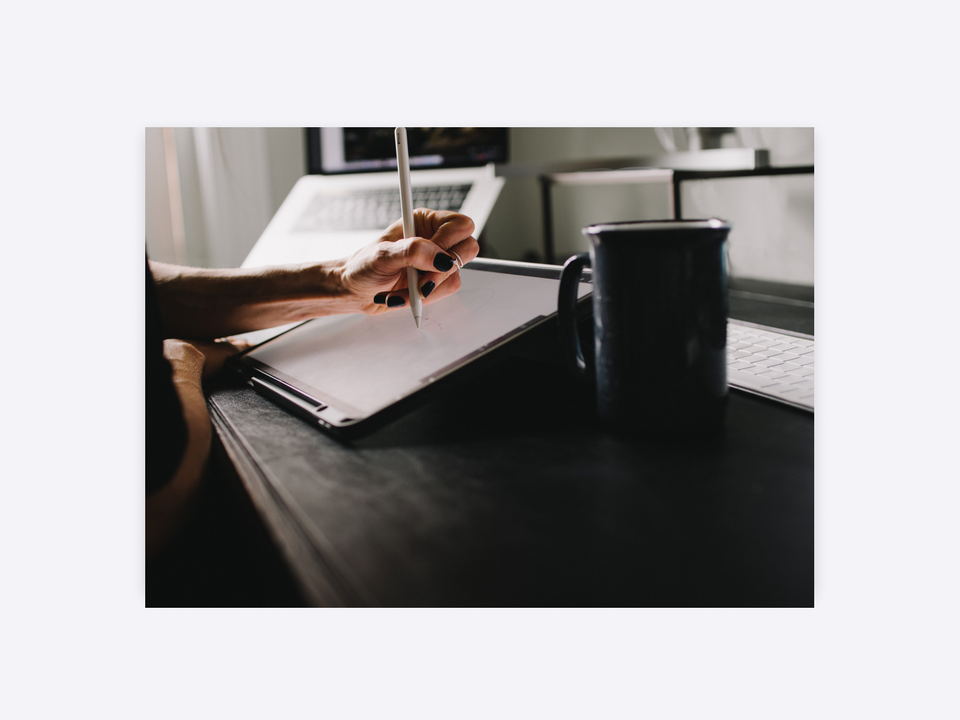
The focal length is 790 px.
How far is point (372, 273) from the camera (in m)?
0.554
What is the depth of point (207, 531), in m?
0.421
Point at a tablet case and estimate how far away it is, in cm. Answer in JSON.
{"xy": [444, 382], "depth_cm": 44.3}
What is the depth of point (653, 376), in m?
0.391
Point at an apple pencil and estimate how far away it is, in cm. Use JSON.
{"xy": [409, 220], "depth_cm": 51.8}
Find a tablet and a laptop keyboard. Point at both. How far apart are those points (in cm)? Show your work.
Tablet: pixel (396, 350), depth ~ 50.1 cm
Laptop keyboard: pixel (372, 207), depth ~ 101.0 cm
Offset across the image ~ 20.8 cm
Depth offset = 101.0 - 50.1 = 50.9 cm
Total distance = sqrt(offset across the image**2 + depth offset**2) = sqrt(20.8**2 + 50.9**2) = 55.0 cm
